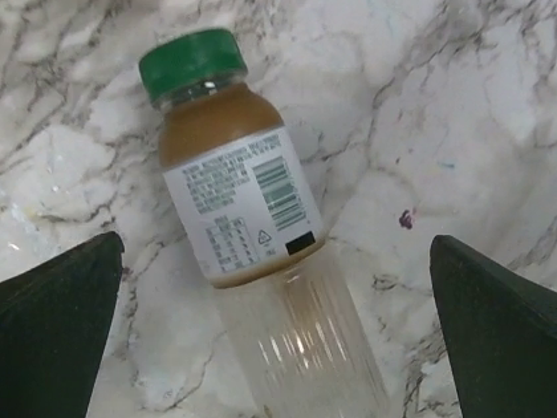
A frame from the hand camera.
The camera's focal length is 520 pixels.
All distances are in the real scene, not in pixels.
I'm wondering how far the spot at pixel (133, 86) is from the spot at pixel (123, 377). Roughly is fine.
About 0.13 m.

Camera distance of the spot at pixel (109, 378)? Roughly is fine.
About 0.23 m.

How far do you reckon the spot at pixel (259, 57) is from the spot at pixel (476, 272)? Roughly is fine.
About 0.16 m.

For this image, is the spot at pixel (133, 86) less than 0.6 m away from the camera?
Yes.

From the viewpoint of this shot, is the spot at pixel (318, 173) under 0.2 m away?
No.

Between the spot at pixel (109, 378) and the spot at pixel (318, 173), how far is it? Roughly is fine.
About 0.13 m.

